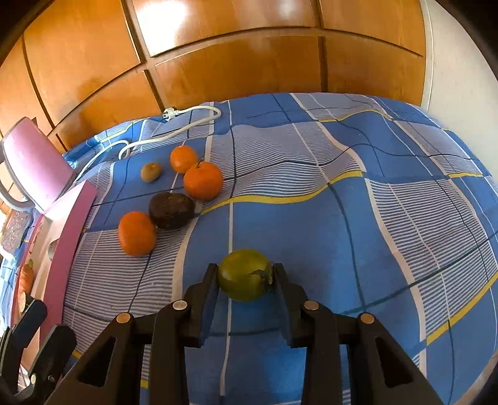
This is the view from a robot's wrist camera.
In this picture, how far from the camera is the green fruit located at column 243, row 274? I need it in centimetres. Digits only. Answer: 10.1
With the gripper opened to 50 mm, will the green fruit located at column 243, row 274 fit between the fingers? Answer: yes
